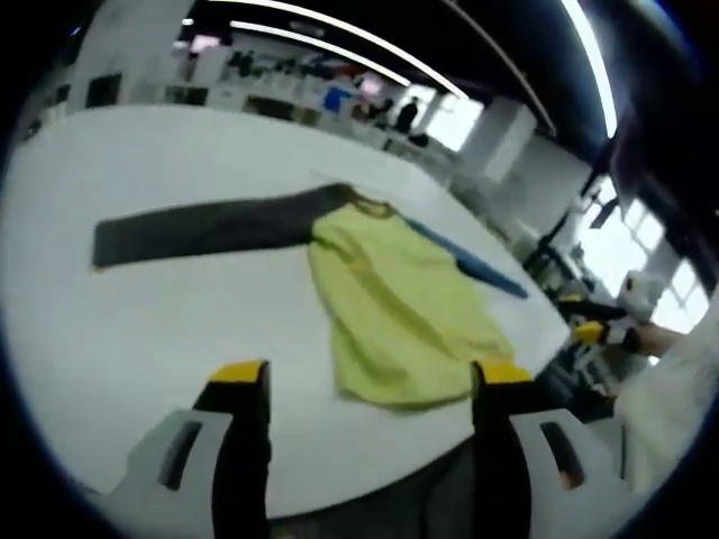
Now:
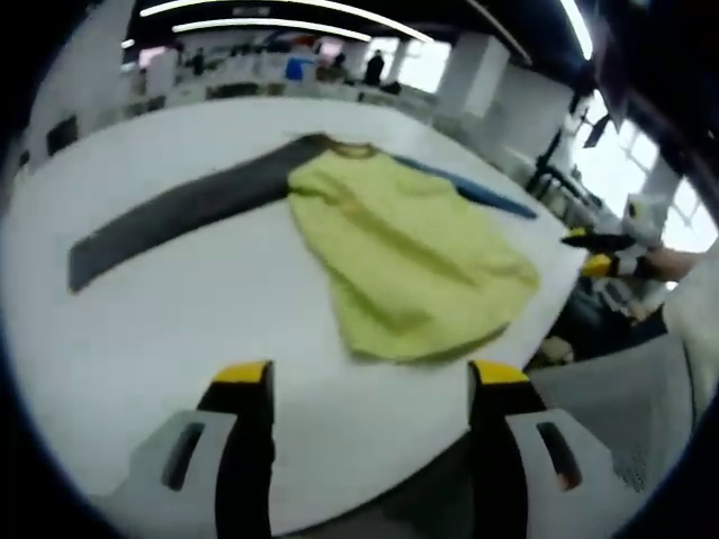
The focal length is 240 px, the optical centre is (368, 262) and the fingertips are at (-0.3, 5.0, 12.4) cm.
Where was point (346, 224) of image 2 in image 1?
[354, 281]
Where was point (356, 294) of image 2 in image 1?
[352, 345]
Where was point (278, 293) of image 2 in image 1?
[288, 330]
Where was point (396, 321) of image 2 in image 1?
[380, 373]
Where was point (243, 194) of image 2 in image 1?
[270, 232]
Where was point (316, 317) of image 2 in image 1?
[316, 356]
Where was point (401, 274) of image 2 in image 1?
[392, 335]
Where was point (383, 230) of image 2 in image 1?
[384, 293]
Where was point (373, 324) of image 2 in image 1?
[361, 371]
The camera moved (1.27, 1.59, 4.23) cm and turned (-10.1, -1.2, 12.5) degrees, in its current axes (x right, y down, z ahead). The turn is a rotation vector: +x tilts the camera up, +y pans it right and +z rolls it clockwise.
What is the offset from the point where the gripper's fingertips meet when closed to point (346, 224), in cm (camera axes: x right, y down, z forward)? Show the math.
Match in image 1: (354, 281)
Lens distortion: too large to triangulate
Depth ≈ 25.5 cm
Right of the camera ≈ -2.4 cm
Down from the camera ≈ -4.2 cm
Offset = (right, down, depth) − fingertips = (-2.4, -4.2, 25.5) − (-0.3, 5.0, 12.4) = (-2.1, -9.2, 13.1) cm
If I closed now, would that point be between the fingertips? no
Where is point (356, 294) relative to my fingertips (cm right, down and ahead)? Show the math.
Match in image 1: (352, 345)
Lens distortion: small
Corrected for the turn = (352, 345) rotated by (10.1, 1.2, -12.5) degrees = (371, 301)
Shift in x = 371 − 356 = 15 px
Pixels from centre = 371 − 368 = 3 px
Depth = (focal length × move right − pixels from centre × move ahead) / shift = (240 × 1.27 − 3 × 4.23) / 15 = (304.8 − 12.69) / 15 = 292.11 / 15 = 19.5 cm
Right of the camera = (x − centre x) × depth / focal length = (356 − 368) × 19.5 / 240 = -1.0 cm
Down from the camera = (y − centre y) × depth / focal length = (294 − 262) × 19.5 / 240 = 2.6 cm
Offset = (right, down, depth) − fingertips = (-1.0, 2.6, 19.5) − (-0.3, 5.0, 12.4) = (-0.7, -2.4, 7.1) cm
If I closed now, would that point be between the fingertips? no
